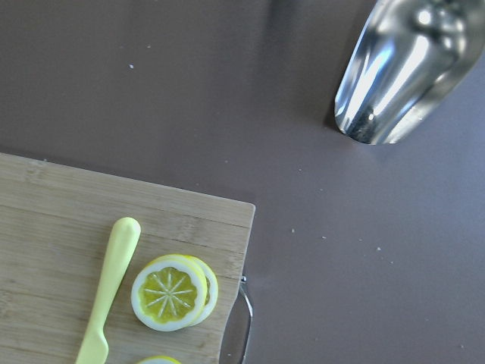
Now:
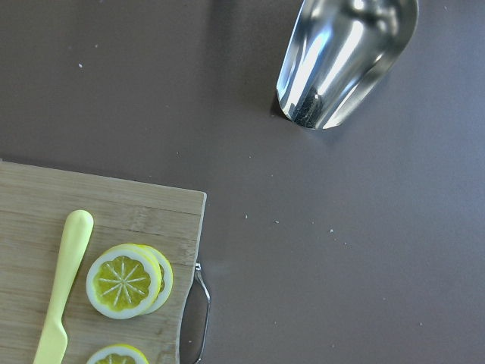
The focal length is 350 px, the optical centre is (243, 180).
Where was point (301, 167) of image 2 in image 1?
[351, 183]
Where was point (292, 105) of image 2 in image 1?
[348, 119]
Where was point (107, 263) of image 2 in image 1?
[154, 274]
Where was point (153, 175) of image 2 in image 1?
[200, 183]
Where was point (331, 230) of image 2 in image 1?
[378, 248]
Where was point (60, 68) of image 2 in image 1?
[109, 67]
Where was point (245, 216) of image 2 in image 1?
[292, 230]
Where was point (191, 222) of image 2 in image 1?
[239, 235]
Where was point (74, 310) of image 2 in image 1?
[116, 319]
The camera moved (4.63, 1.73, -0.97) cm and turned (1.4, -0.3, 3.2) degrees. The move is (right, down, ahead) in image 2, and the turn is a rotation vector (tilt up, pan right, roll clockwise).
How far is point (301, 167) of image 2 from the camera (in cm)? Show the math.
Same point in image 1: (351, 183)
Lens distortion: small
Corrected for the turn = (351, 183) rotated by (-1.4, 0.3, -3.2) degrees = (353, 185)
Parallax in x = 353 - 301 = 52 px
Pixels from centre = 353 - 243 = 110 px
Depth = (focal length * move right - pixels from centre * move ahead) / parallax = (350 * 4.63 - 110 * (-0.97)) / 52 = (1620.5 - (-106.7)) / 52 = 1727.2 / 52 = 33.2 cm
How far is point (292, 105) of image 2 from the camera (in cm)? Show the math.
Same point in image 1: (348, 119)
Lens distortion: small
Corrected for the turn = (348, 119) rotated by (-1.4, 0.3, -3.2) degrees = (346, 122)
Parallax in x = 346 - 292 = 54 px
Pixels from centre = 346 - 243 = 103 px
Depth = (focal length * move right - pixels from centre * move ahead) / parallax = (350 * 4.63 - 103 * (-0.97)) / 54 = (1620.5 - (-99.91)) / 54 = 1720.41 / 54 = 31.9 cm
